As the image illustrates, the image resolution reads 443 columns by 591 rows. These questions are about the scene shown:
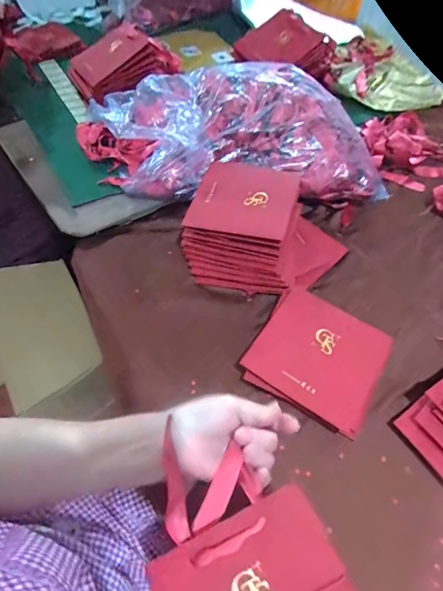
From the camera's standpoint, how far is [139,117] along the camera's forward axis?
63.2 cm

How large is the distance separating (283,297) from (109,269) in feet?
0.826

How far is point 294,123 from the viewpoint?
593 mm

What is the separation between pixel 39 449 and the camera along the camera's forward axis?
33.1 centimetres

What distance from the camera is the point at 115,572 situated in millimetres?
377

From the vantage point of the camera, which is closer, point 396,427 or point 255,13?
point 396,427

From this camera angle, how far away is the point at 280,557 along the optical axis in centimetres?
29.8

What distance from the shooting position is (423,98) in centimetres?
83.8

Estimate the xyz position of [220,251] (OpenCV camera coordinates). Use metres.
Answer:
(-0.001, -0.060, 0.518)

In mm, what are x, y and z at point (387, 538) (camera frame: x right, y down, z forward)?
(171, 250, 393)

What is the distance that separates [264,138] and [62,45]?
570 millimetres

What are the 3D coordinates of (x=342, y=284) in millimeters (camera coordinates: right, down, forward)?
(180, -16, 567)

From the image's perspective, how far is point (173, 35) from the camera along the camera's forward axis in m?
0.934

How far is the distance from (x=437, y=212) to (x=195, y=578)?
629 mm

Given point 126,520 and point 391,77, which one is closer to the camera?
point 126,520

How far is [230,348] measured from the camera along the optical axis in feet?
1.722

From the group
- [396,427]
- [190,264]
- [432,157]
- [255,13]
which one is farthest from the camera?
[255,13]

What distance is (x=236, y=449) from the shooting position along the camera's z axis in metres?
0.345

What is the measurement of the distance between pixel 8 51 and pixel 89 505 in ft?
2.552

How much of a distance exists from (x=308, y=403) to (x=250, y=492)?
0.137 m

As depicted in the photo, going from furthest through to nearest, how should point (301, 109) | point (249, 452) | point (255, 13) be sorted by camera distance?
point (255, 13)
point (301, 109)
point (249, 452)

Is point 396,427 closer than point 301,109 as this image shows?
Yes

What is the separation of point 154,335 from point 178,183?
9.14 inches
